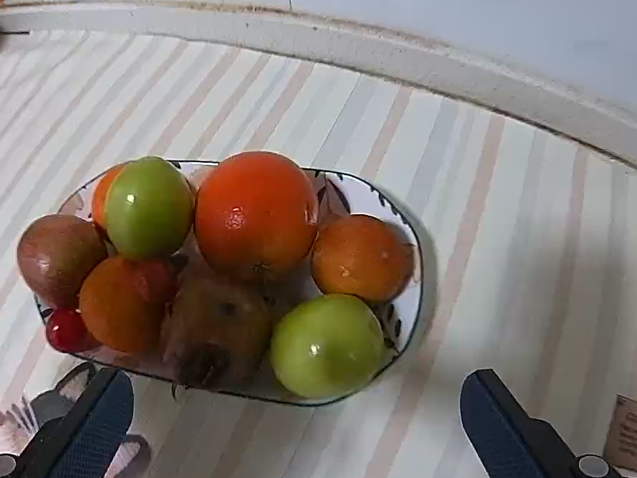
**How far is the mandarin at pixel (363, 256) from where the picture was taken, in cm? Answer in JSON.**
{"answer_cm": 23.7}

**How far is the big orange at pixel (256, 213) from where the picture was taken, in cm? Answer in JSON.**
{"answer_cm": 23.8}

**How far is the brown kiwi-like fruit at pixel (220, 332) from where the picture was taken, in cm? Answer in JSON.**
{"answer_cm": 21.1}

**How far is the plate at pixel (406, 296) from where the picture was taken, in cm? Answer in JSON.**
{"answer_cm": 26.1}

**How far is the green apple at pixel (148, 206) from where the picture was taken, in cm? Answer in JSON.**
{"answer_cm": 23.2}

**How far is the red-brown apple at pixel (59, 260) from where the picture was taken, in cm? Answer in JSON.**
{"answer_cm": 24.7}

